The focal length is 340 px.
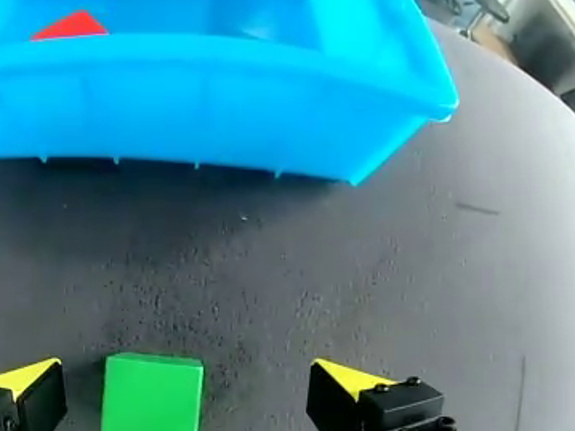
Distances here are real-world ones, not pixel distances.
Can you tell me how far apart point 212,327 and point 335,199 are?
0.078 metres

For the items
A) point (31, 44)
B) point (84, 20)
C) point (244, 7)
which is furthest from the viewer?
point (244, 7)

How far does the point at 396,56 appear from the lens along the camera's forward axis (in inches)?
4.58

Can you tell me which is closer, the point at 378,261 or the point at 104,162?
the point at 104,162

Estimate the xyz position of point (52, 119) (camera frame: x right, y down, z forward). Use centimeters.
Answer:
(-7.9, -3.6, 9.4)

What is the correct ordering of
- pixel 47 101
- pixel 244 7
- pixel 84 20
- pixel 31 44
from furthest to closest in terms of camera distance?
pixel 244 7, pixel 84 20, pixel 47 101, pixel 31 44

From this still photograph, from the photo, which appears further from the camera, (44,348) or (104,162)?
(104,162)

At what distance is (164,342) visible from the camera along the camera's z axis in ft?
0.372

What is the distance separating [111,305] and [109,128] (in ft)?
0.219

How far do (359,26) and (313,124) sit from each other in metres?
0.072

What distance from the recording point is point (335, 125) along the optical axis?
0.374 ft

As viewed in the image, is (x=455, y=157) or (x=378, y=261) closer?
(x=378, y=261)

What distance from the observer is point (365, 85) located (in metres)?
0.090

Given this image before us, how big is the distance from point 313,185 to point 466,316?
10.7 cm

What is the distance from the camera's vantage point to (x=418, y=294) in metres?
0.152

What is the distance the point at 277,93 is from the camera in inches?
3.80

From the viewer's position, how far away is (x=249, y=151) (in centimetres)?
13.1

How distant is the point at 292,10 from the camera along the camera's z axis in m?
0.194

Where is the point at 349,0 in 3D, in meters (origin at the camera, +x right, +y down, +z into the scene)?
(0.040, -0.111, 0.150)

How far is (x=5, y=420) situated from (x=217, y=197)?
11.2 centimetres

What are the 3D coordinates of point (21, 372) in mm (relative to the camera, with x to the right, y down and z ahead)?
(-71, 43, 64)

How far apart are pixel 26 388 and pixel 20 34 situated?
0.662ft

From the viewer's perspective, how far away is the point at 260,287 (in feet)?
0.429
